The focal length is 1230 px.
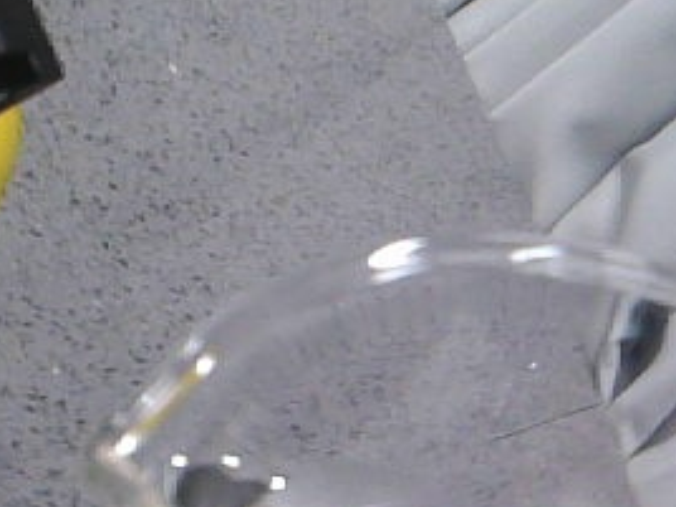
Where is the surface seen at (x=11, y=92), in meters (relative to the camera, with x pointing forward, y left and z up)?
(0.166, 0.042, 0.021)

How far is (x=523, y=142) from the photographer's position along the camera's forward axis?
56.9cm

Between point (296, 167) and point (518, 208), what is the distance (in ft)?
0.473

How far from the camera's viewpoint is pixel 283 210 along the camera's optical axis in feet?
1.451

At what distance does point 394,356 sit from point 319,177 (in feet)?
1.117

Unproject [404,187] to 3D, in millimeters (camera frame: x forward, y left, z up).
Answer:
(505, -27, 27)

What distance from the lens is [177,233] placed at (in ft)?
1.309

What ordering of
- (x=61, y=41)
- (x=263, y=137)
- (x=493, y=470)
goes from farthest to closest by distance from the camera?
(x=263, y=137)
(x=61, y=41)
(x=493, y=470)

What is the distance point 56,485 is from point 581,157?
31.3 cm

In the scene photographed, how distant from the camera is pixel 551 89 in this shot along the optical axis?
1.817 feet

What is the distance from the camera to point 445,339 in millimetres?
127

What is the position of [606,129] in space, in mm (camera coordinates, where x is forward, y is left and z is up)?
(548, -121, 56)

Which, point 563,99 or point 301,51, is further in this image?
point 563,99

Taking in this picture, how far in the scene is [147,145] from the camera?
408 mm

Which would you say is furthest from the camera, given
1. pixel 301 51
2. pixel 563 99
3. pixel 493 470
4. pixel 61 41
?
pixel 563 99

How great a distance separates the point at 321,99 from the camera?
49.0cm

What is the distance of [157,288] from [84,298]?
2.8cm

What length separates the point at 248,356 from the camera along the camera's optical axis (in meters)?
0.149

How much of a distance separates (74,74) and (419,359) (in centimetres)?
29.4

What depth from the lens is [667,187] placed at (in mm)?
521

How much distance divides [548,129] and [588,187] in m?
0.035

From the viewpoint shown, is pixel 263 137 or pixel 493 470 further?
pixel 263 137

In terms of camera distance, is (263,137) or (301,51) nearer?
(263,137)
